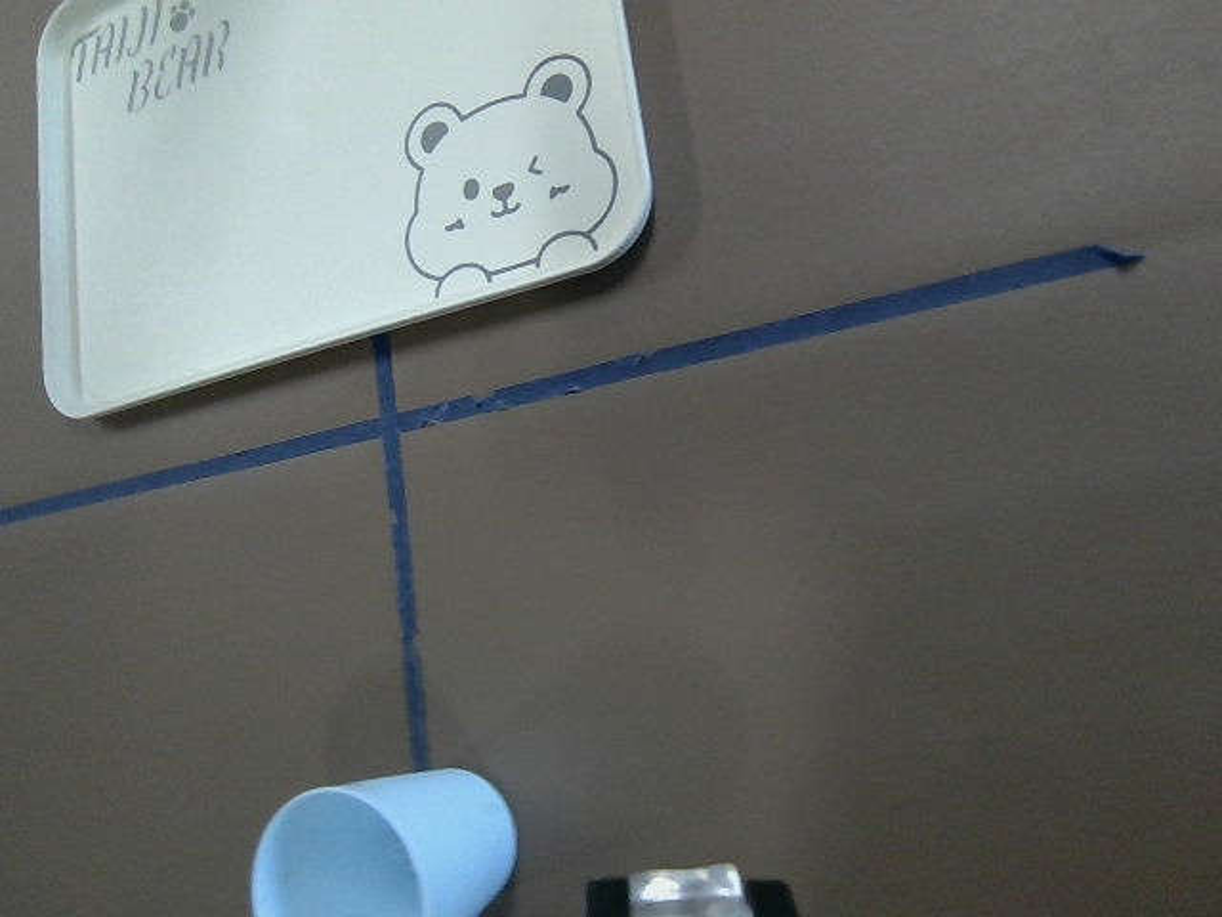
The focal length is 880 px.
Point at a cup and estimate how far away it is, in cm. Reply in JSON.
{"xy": [413, 845], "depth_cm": 30.7}
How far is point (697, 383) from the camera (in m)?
0.37
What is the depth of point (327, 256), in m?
0.45
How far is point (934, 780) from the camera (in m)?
0.32
